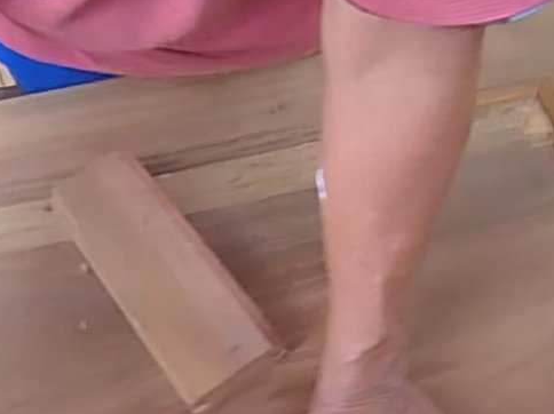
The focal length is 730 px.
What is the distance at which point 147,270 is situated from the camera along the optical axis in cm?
55.3

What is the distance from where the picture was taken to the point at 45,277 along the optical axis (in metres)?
0.597

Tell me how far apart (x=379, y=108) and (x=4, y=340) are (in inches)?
14.08

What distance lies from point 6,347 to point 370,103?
353mm

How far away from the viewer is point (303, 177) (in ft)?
2.100

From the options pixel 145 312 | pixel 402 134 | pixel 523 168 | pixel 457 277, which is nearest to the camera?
pixel 402 134

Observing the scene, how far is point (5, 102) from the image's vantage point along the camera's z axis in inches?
28.33

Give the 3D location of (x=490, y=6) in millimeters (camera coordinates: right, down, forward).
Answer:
(93, -87, 320)

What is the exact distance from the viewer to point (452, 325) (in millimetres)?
565

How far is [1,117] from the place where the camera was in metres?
0.709

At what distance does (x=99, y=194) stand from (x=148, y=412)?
0.179 metres

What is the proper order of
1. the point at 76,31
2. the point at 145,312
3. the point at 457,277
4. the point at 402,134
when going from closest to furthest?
the point at 402,134, the point at 76,31, the point at 145,312, the point at 457,277

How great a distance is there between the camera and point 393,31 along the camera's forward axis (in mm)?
354

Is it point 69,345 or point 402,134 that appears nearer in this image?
point 402,134

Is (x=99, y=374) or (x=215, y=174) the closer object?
(x=99, y=374)

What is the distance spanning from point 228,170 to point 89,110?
0.155m

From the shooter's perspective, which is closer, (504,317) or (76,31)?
(76,31)

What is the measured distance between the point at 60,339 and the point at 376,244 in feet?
0.928

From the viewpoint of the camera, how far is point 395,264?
0.426 meters

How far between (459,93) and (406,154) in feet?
0.139

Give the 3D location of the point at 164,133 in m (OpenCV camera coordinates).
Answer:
(-0.104, -0.068, 0.684)

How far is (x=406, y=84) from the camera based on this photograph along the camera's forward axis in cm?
37.0

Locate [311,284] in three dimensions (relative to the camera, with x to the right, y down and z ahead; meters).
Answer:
(0.028, 0.062, 0.586)
